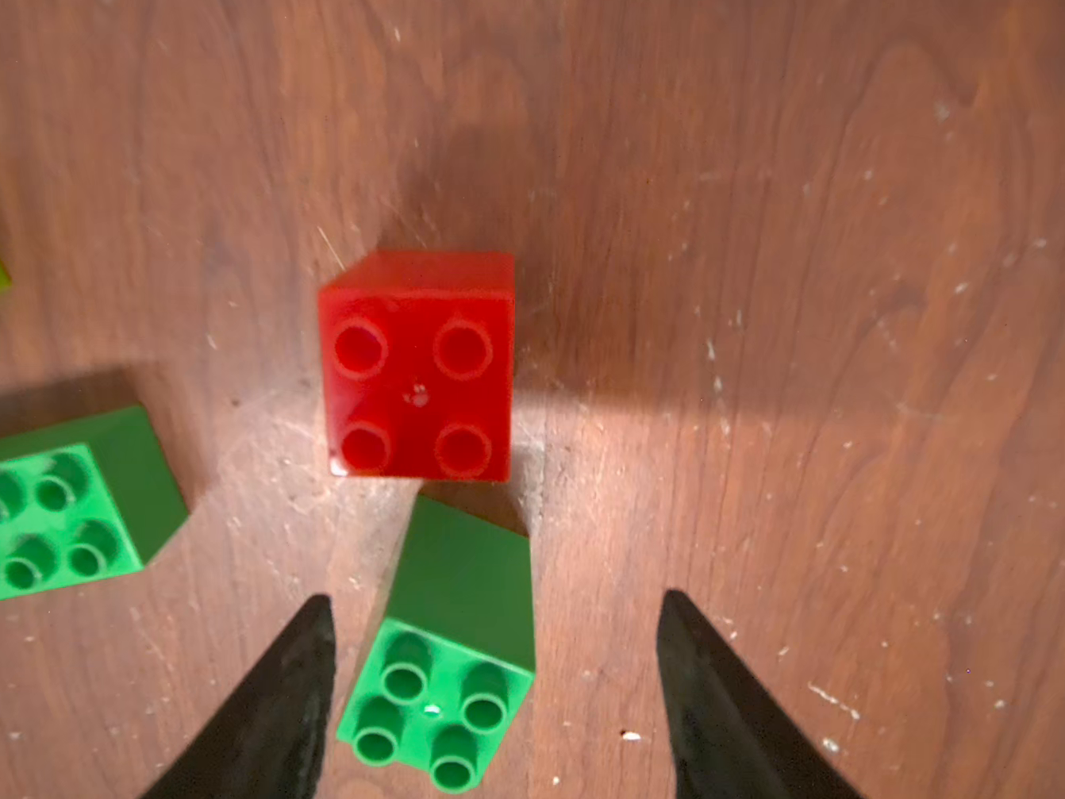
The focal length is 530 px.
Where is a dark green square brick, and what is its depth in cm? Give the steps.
Location: (448, 666)
Endpoints: (381, 625), (535, 678)
Apparent span = √((535 - 381)² + (678 - 625)²) = 163 px
Physical span ≈ 3.1 cm
Depth = focal length · physical span / apparent span = 530 · 3.1 / 163 = 10.1 cm
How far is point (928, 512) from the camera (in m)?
0.137
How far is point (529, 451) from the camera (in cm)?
13.4
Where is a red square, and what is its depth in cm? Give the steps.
Location: (419, 366)
Endpoints: (321, 363), (513, 368)
Apparent span = √((513 - 321)² + (368 - 363)²) = 192 px
Physical span ≈ 3.1 cm
Depth = focal length · physical span / apparent span = 530 · 3.1 / 192 = 8.6 cm
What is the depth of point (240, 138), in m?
0.116
